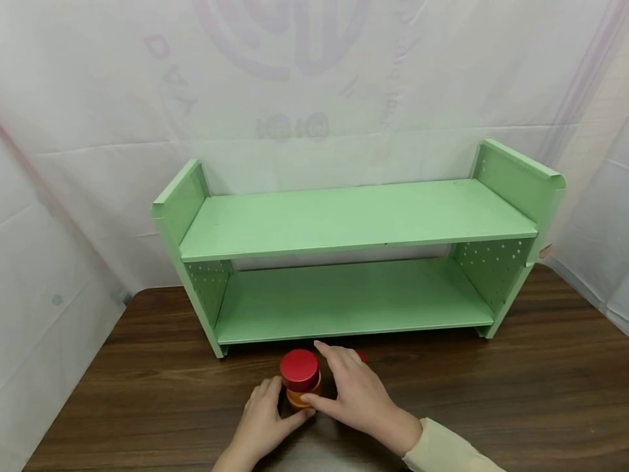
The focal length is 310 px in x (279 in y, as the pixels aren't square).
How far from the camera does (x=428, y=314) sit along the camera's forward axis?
567mm

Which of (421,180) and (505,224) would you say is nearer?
(505,224)

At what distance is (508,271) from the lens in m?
0.507

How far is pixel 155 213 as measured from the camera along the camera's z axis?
37.3 centimetres

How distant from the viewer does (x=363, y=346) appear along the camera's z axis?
590mm

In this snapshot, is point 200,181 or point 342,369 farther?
point 200,181

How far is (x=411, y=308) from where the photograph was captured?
1.909ft

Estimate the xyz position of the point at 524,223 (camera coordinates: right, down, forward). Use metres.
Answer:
(0.294, -0.020, 0.433)

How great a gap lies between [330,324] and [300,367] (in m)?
0.145

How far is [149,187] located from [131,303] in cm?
34.2

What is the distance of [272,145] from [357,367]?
0.394 metres

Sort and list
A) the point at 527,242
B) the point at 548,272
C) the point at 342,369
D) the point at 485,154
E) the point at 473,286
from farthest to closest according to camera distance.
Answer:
the point at 548,272 → the point at 473,286 → the point at 485,154 → the point at 527,242 → the point at 342,369

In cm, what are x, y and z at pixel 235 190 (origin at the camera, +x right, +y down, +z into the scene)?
(-14.4, -9.2, 56.0)

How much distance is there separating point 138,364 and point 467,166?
2.382ft

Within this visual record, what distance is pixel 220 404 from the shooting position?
1.620 feet

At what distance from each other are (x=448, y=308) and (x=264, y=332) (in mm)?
342

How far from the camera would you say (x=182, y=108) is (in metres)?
0.457

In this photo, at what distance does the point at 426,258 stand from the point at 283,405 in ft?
1.452

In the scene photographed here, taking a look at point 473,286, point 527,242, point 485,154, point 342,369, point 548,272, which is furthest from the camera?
point 548,272

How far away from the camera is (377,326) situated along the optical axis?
550 mm

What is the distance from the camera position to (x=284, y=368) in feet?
1.382

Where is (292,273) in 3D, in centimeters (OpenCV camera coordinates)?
(-5.0, 9.2, 68.4)

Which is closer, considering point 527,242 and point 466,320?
point 527,242
